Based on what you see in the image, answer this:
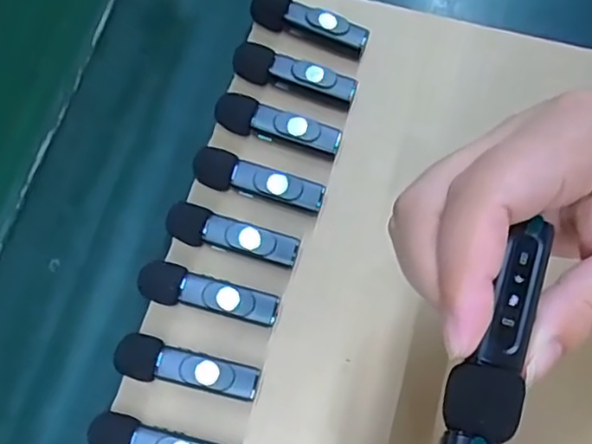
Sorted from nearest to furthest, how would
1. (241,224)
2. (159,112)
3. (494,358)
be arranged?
(494,358) → (241,224) → (159,112)

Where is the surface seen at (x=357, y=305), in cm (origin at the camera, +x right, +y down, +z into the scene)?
(2.9, 3.9, 29.2)

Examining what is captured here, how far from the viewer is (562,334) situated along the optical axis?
16.9 centimetres

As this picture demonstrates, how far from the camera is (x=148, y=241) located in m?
0.300

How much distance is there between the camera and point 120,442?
261 millimetres

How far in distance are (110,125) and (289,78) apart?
98 millimetres

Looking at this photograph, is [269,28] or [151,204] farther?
[269,28]

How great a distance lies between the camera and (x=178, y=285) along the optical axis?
0.286 metres

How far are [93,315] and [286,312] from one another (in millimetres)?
91

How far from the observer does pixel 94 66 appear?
35.6cm

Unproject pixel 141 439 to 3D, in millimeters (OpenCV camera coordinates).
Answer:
(-66, 92, 261)

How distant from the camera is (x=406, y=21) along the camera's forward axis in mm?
349

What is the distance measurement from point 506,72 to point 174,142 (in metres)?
0.179

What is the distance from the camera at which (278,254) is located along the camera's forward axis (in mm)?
293

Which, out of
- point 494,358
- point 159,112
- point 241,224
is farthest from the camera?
point 159,112

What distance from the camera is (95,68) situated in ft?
1.162

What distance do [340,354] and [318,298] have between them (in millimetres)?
28

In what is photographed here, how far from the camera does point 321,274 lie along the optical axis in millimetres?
298

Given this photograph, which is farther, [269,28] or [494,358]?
[269,28]

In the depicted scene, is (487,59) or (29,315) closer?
(29,315)

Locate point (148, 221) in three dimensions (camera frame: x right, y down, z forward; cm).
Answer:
(-7.2, 0.0, 30.4)

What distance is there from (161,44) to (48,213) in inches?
4.37

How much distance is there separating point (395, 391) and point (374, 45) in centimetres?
18.5
